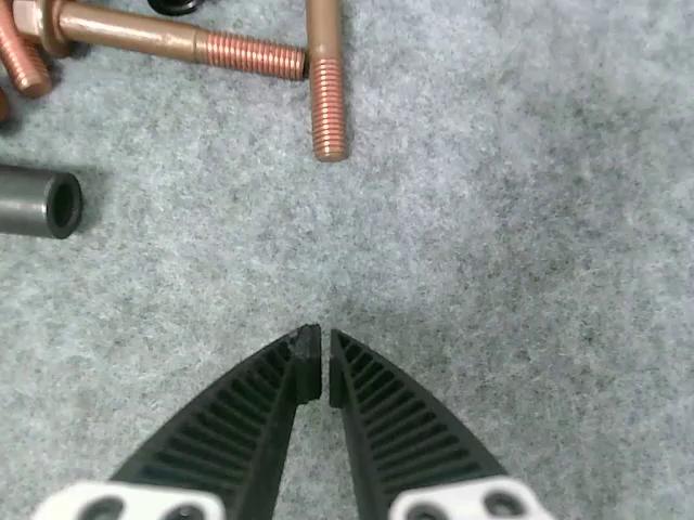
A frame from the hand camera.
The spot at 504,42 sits 15.0 cm from the camera.
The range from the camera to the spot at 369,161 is 14.4 cm.
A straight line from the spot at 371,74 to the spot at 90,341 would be 11.0 cm long.
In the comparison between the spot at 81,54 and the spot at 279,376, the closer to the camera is the spot at 279,376.
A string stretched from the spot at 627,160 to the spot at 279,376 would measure 12.1 cm.
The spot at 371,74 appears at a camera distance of 14.6 cm.
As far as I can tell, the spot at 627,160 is 14.9 cm from the camera.
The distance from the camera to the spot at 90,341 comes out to 13.4 cm.
